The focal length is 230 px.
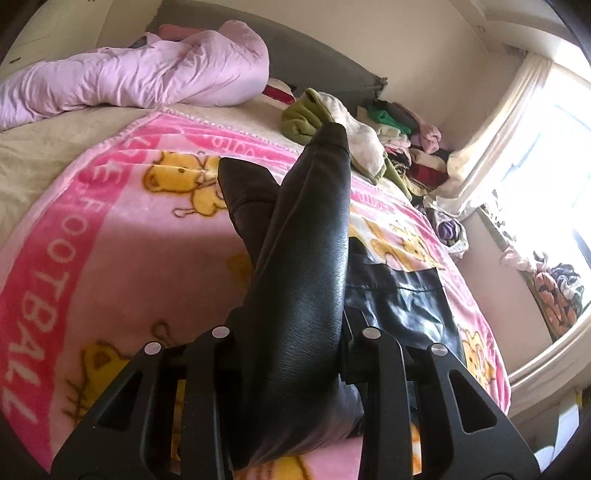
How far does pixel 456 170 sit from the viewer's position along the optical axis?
5.260ft

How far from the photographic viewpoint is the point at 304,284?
0.286ft

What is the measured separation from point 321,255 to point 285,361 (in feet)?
0.152

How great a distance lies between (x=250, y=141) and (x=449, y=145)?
193.9 centimetres

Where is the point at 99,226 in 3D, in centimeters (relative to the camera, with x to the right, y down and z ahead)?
(-23.0, -1.0, 19.4)

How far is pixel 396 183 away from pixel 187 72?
105.4 cm

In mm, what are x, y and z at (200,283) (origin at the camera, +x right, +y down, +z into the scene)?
(-102, 52, 226)

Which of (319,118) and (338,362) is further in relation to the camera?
(319,118)

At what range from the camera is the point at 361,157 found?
0.863 metres

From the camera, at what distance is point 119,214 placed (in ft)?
0.729

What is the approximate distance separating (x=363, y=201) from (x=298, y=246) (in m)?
0.581

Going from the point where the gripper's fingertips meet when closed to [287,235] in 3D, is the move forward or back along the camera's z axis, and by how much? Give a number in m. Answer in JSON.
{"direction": "back", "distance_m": 0.032}

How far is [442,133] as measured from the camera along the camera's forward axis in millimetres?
1852

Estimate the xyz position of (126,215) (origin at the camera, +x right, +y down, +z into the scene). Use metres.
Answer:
(-0.211, -0.024, 0.227)

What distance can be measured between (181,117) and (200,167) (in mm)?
249

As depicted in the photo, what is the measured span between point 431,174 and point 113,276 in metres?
2.059

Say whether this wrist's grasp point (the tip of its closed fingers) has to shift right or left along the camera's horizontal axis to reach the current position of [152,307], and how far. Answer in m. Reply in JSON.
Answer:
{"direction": "left", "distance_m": 0.136}

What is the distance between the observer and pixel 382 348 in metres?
0.069

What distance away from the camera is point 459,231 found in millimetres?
1464

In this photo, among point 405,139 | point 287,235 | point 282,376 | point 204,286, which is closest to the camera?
point 282,376

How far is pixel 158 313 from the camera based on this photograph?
0.178m

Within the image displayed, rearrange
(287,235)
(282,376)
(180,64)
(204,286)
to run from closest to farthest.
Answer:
1. (282,376)
2. (287,235)
3. (204,286)
4. (180,64)

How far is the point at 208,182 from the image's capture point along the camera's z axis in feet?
1.128

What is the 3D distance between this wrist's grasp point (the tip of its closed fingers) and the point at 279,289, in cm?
4.8

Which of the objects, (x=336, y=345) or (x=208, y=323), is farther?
(x=208, y=323)

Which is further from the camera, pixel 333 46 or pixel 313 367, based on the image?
pixel 333 46

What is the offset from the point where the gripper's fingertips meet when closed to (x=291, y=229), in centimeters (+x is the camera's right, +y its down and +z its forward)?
(-0.1, -3.7, -3.0)
